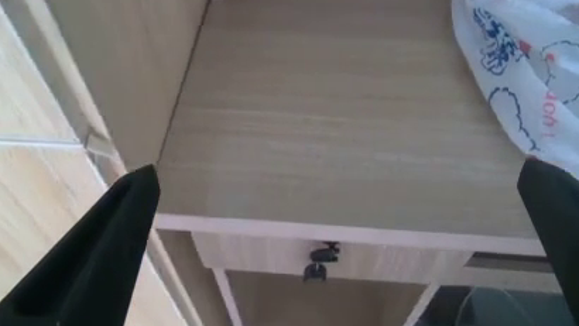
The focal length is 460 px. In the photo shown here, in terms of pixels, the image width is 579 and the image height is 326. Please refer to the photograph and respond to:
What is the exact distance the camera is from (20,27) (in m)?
0.25

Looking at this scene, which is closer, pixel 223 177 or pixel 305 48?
pixel 223 177

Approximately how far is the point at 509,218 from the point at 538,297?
806 millimetres

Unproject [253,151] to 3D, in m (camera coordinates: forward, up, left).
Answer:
(0.452, 0.010, 0.035)

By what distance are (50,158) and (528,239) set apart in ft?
1.25

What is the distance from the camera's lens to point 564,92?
39.9cm

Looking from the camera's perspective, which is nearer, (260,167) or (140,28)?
(140,28)

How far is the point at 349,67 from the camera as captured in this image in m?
0.53

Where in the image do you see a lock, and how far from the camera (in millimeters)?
[315,263], 447 millimeters

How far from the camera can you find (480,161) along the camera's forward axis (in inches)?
17.53

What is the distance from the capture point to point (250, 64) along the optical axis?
20.78 inches

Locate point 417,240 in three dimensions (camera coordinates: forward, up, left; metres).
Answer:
(0.404, -0.068, -0.110)

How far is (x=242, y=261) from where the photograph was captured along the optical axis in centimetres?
50.1

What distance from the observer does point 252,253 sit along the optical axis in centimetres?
48.0

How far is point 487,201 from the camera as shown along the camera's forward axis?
41.7 centimetres

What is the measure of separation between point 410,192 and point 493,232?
0.08 m

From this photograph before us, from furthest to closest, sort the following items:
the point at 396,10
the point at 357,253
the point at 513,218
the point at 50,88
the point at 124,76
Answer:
the point at 396,10
the point at 357,253
the point at 513,218
the point at 124,76
the point at 50,88

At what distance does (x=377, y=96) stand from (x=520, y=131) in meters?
0.14
